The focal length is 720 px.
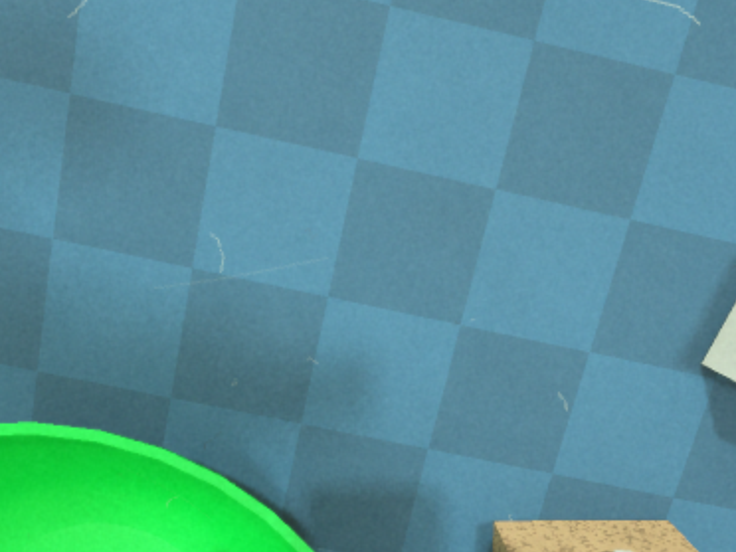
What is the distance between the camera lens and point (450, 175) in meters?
0.22

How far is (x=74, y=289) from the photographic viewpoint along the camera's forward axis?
220 millimetres

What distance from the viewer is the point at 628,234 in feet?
0.74

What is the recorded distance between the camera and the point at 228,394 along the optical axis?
22.6 centimetres

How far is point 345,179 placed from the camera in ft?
0.72

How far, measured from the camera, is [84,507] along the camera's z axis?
0.22 meters

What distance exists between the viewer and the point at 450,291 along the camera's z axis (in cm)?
22.5

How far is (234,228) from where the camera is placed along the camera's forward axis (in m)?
0.22

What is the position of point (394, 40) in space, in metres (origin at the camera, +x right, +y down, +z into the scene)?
(0.007, -0.066, 0.214)

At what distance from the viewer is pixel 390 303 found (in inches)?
8.85

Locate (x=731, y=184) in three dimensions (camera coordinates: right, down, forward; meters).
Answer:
(0.109, -0.027, 0.225)

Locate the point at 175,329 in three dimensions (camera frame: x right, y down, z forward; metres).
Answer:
(-0.060, 0.017, 0.223)
